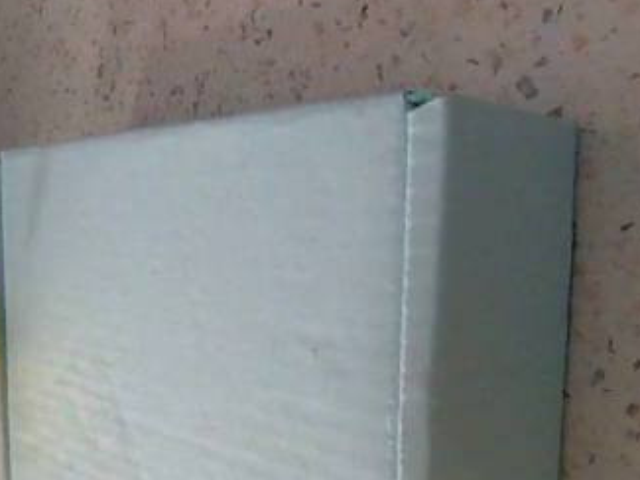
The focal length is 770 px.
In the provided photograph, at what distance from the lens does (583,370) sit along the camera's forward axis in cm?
13.5

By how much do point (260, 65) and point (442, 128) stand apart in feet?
0.317

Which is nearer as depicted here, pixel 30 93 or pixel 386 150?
pixel 386 150

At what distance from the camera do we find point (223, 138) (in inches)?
5.45

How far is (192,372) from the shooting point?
0.144 metres

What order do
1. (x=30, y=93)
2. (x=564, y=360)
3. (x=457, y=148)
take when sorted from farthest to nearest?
(x=30, y=93)
(x=564, y=360)
(x=457, y=148)

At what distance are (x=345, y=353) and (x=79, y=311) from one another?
3.33 inches

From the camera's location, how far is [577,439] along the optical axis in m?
0.135

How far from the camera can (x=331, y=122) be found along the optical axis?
11.8cm

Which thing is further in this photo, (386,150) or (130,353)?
(130,353)

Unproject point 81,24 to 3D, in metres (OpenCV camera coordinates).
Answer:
(-0.078, -0.071, 0.257)

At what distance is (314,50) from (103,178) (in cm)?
5.6

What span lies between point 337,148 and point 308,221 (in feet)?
0.041

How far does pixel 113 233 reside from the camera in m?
0.166

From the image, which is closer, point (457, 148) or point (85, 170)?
point (457, 148)

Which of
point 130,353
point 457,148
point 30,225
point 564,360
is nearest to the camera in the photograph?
point 457,148

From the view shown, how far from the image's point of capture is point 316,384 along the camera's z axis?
12.0 centimetres

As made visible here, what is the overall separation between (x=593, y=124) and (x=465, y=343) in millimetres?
48

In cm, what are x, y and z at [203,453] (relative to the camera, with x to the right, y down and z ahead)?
(-2.2, 4.0, 14.1)

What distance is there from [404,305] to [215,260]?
4.4 cm

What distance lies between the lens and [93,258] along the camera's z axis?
171 mm

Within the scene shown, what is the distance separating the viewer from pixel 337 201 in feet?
0.385

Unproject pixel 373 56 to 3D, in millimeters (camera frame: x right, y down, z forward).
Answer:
(11, -39, 168)
